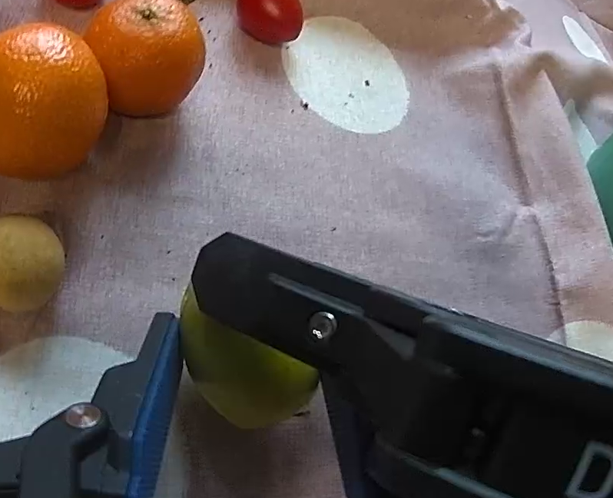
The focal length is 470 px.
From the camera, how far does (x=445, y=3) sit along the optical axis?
224 mm

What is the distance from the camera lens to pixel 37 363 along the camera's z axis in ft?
0.358

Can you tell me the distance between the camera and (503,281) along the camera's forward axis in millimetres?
191

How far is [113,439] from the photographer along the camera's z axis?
7.6cm

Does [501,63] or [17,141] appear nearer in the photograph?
[17,141]

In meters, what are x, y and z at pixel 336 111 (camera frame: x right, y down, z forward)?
(0.013, -0.057, 0.191)

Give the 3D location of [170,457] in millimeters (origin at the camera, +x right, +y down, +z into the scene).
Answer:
(-35, 58, 116)

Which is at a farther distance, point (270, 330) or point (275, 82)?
point (275, 82)

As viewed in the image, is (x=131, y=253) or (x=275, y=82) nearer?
(x=131, y=253)

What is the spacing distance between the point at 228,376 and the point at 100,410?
31 millimetres

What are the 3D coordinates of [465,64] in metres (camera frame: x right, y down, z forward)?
(0.087, -0.096, 0.229)

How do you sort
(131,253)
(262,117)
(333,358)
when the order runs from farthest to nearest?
1. (262,117)
2. (131,253)
3. (333,358)

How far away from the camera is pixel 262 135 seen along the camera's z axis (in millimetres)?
170

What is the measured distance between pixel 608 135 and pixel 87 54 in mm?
360

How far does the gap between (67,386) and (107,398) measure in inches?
1.35

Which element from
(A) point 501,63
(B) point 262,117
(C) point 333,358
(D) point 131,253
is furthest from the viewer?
(A) point 501,63

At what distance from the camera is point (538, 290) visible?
0.628 ft

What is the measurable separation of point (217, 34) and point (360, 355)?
0.156 m

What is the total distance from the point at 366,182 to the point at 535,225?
8.9cm

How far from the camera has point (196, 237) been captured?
0.144m

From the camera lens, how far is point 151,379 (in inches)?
3.70

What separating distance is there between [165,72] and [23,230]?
64 millimetres

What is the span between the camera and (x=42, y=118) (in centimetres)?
10.2
